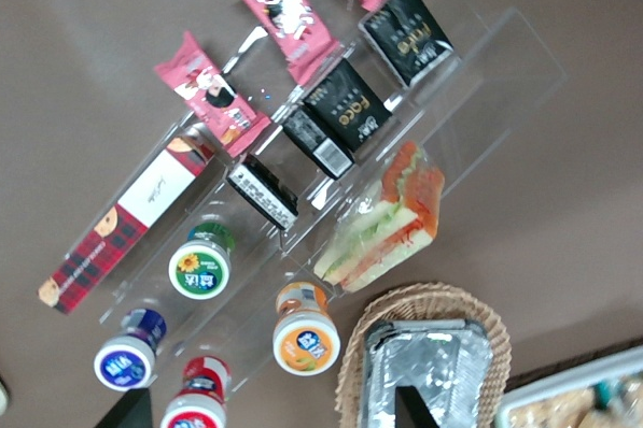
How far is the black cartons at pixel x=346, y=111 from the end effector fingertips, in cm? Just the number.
29.9

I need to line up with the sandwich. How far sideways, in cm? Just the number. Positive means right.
+6.9

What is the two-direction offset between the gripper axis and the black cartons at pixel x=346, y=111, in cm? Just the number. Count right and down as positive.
+4.9, -15.0

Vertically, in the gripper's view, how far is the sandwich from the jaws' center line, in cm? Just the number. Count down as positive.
-5.2

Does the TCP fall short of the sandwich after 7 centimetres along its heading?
Yes

